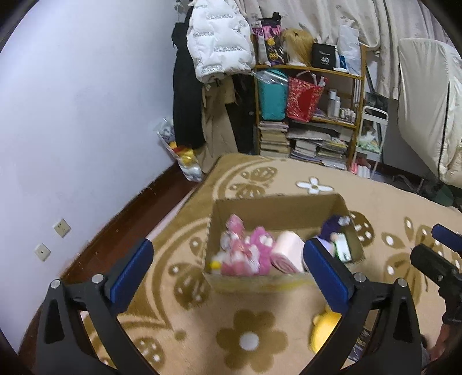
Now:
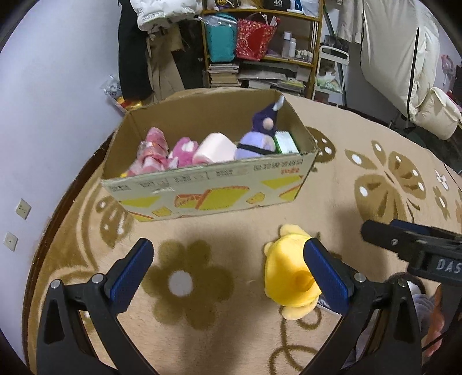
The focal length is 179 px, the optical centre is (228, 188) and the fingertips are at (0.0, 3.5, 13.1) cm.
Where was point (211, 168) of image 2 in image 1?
[295, 275]
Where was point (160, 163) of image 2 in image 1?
[245, 255]
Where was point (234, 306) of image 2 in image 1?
[286, 357]
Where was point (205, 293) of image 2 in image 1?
[266, 348]
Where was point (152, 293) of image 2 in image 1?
[224, 347]
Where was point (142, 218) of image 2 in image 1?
[223, 292]
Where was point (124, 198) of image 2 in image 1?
[219, 283]
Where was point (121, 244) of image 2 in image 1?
[198, 308]
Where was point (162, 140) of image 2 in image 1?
[242, 228]
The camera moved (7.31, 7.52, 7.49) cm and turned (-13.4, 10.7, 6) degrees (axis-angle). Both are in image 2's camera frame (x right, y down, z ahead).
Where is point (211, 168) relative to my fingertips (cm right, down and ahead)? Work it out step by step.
Same point in image 1: (295, 275)
Lens distortion: too large to triangulate
Depth ≈ 16.5 cm
Right of the camera = (x - centre x) · depth / focal length = (211 - 228) · 16.5 / 179 = -1.6 cm
Down from the camera = (y - centre y) · depth / focal length = (168 - 188) · 16.5 / 179 = -1.8 cm
From the fingertips = (right, down, depth) - fingertips = (-1.6, -1.8, 16.5) - (0.0, 3.5, 13.1) = (-1.6, -5.3, 3.4) cm
Between the fingers? no
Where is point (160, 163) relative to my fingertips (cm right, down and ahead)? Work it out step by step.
Same point in image 1: (245, 255)
Lens distortion: too large to triangulate
Depth ≈ 22.3 cm
Right of the camera ≈ -9.0 cm
Down from the camera ≈ -3.2 cm
From the fingertips = (right, down, depth) - fingertips = (-9.0, -3.2, 22.3) - (0.0, 3.5, 13.1) = (-9.0, -6.7, 9.2) cm
Between the fingers? no
